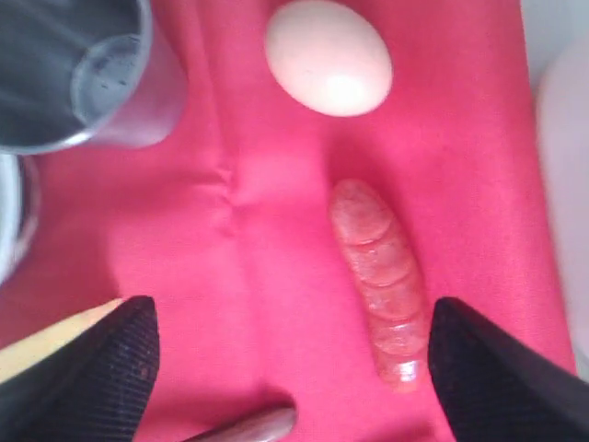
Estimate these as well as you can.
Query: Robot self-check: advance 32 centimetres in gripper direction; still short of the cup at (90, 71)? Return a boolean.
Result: False
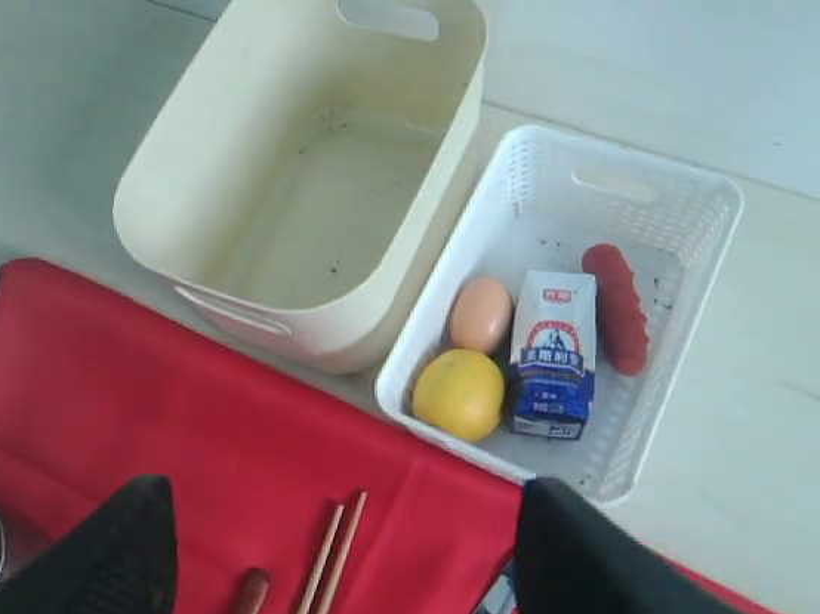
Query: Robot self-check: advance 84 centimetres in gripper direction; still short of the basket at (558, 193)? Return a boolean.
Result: False
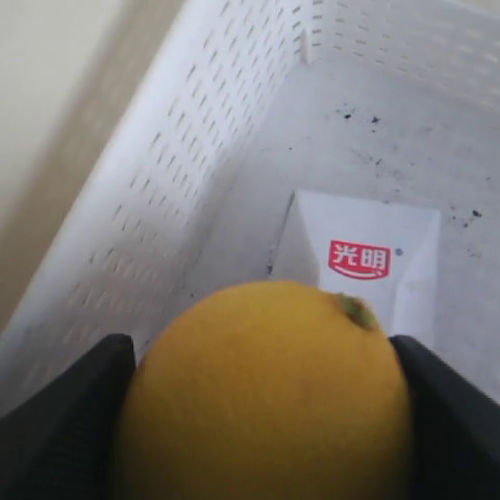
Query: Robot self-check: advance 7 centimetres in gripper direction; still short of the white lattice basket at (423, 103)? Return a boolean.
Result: True
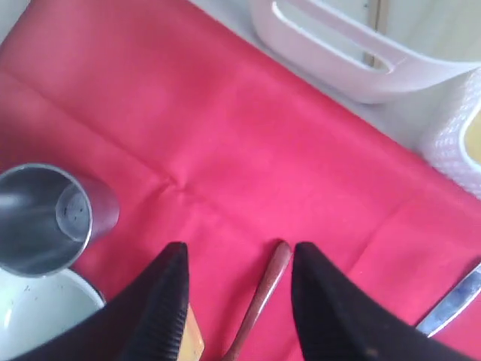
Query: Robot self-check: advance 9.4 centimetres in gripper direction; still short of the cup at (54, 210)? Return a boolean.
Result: True
